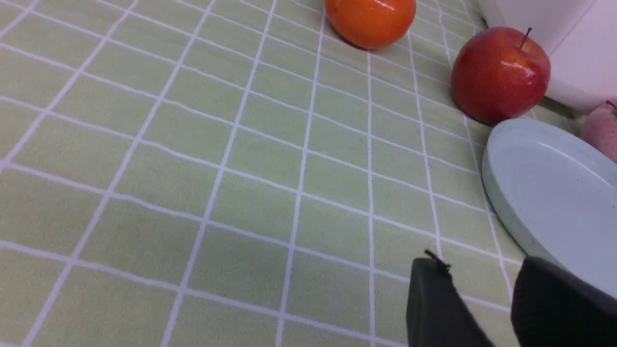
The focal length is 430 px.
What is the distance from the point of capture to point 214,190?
233 mm

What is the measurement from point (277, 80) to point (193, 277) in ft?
0.568

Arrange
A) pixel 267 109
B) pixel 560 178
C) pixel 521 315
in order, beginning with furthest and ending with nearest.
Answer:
pixel 560 178, pixel 267 109, pixel 521 315

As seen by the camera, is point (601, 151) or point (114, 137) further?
point (601, 151)

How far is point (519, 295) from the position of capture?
4.32 inches

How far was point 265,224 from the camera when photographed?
0.758ft

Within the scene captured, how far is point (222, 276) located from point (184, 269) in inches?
0.69

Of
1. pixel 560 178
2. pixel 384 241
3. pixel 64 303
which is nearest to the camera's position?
pixel 64 303

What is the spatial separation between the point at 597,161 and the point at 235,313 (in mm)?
361

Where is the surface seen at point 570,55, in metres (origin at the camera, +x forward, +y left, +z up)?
(0.403, -0.239, 0.114)

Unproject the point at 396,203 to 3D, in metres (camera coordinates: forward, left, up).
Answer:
(0.283, -0.056, -0.016)

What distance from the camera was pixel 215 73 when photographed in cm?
29.8

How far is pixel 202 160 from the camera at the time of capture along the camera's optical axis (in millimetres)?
243

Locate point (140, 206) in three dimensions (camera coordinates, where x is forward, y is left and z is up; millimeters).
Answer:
(209, 82, -13)

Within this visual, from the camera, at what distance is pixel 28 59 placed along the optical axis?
24.3 centimetres

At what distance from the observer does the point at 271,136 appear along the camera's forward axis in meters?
0.278

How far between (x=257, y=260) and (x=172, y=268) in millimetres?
40

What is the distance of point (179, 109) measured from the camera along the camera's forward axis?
26.3 cm

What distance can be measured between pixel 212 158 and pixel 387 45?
0.726 ft

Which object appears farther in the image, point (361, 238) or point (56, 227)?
point (361, 238)

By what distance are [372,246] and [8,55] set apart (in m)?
0.229

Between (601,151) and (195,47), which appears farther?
(601,151)

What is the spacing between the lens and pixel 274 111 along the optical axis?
0.973 ft
